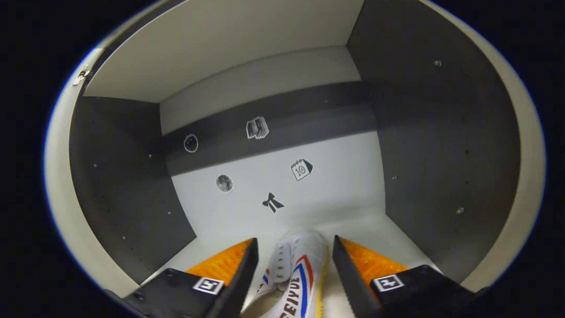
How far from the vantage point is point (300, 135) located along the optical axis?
293mm

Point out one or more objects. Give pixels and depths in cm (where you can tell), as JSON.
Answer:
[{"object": "shelf", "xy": [376, 230], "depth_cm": 26.9}, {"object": "white shoe", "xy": [293, 292]}]

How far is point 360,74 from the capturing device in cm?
25.8

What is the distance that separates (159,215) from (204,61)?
37.0 centimetres

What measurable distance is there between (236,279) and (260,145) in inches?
10.00

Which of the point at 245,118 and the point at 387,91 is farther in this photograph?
the point at 245,118

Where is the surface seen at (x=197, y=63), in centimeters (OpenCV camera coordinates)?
(-16.4, -20.9, 23.8)

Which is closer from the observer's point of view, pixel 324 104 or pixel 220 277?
pixel 220 277

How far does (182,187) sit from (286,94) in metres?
0.319

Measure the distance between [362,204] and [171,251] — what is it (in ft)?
1.435

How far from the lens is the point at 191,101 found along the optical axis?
1.012ft

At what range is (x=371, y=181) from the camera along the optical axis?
28.8 centimetres

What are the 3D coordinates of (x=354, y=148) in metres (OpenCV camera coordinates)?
(0.131, -0.023, 0.284)

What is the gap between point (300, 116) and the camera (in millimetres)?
289

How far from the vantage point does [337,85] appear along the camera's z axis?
0.273m

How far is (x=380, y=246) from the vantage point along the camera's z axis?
0.214 metres

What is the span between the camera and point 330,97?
0.278m
